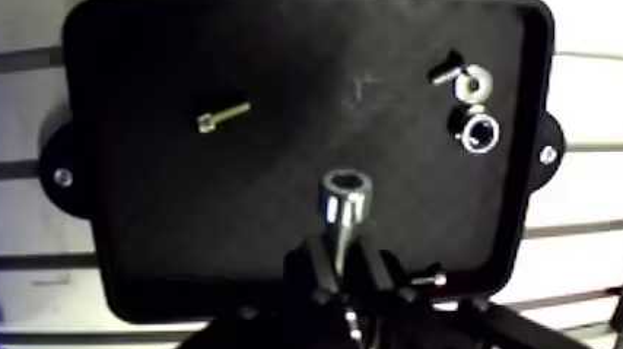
viewer distance to pixel x=339, y=18 (cm): 21.9
pixel x=299, y=81 distance from lens (cm): 22.8
depth of pixel x=26, y=288 (cm): 25.2
